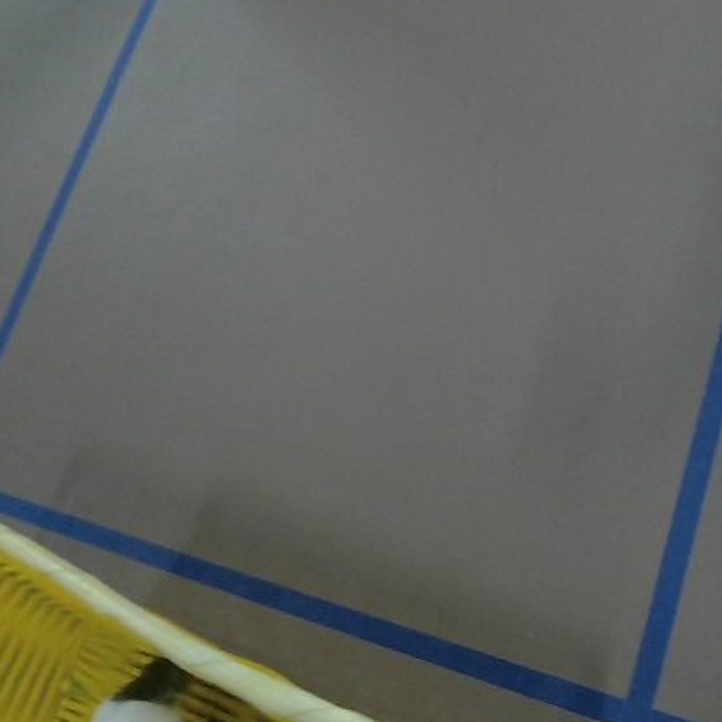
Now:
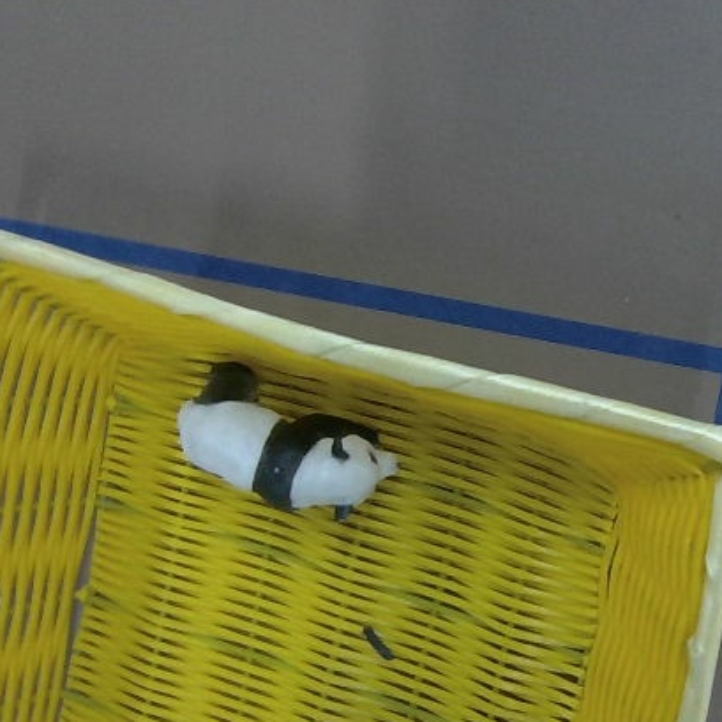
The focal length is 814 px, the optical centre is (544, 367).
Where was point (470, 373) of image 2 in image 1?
[316, 704]
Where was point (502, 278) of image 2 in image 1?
[418, 600]
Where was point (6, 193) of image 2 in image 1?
[46, 486]
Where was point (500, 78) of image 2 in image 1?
[442, 416]
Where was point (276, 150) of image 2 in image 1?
[253, 466]
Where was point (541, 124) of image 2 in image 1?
[471, 458]
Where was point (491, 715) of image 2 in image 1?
out of view
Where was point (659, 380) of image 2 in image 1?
out of view
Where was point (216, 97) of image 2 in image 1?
[217, 419]
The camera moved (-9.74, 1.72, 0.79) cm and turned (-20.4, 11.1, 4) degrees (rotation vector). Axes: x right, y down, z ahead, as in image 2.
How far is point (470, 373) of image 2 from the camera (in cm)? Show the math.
In image 1: (316, 704)
Lens distortion: small
Corrected for the turn = (316, 704) rotated by (20.4, -11.1, -4) degrees = (175, 428)
Shift in x = 175 − 470 = -295 px
Pixels from centre = 175 − 544 = -369 px
Depth = (focal length × move right − pixels from centre × move ahead) / shift = (814 × (-9.74) − (-369) × 0.79) / (-295) = (-7928.36 − (-291.51)) / (-295) = -7636.85 / (-295) = 25.9 cm
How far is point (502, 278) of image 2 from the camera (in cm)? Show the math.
In image 1: (418, 600)
Lens distortion: small
Corrected for the turn = (418, 600) rotated by (20.4, -11.1, -4) degrees = (263, 321)
Shift in x = 263 − 502 = -239 px
Pixels from centre = 263 − 544 = -281 px
Depth = (focal length × move right − pixels from centre × move ahead) / shift = (814 × (-9.74) − (-281) × 0.79) / (-239) = (-7928.36 − (-221.99)) / (-239) = -7706.37 / (-239) = 32.2 cm
